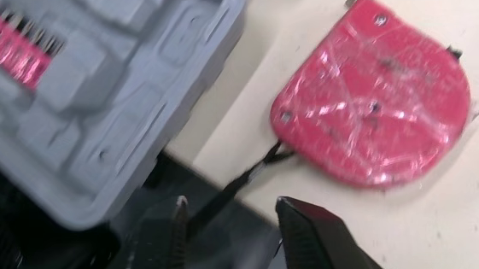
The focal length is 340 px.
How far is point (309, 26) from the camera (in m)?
0.137
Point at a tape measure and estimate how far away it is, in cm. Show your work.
Pixel: (377, 118)
Opposite edges: (326, 172), (428, 37)
Size in the image = √((428 − 326)² + (172 − 37)²) = 169 px
Actual size ≈ 6.0 cm
Depth = focal length × actual size ÷ size in the image = 340 × 6.0 ÷ 169 = 12.1 cm
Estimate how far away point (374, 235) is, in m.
0.128
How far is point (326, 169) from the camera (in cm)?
12.5
